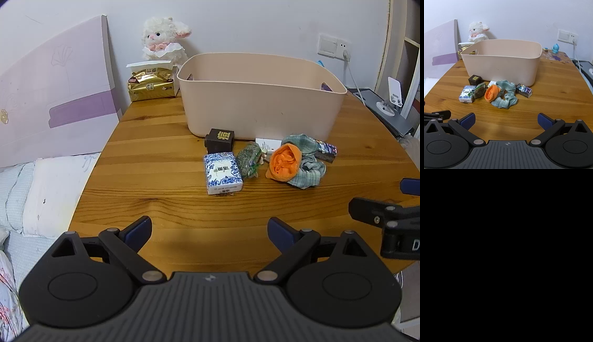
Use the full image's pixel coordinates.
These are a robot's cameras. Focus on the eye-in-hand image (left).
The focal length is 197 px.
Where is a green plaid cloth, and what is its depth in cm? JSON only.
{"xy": [307, 169], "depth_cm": 27.4}
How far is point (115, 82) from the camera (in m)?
0.65
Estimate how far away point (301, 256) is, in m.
0.07
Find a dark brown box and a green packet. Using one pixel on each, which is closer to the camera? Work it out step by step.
Dark brown box: at (220, 139), depth ~ 30.4 cm
Green packet: at (248, 159), depth ~ 26.6 cm
Depths: 26.6 < 30.4
Closer: green packet
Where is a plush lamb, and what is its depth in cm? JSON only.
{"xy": [162, 39], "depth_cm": 47.3}
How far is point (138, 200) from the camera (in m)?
0.27
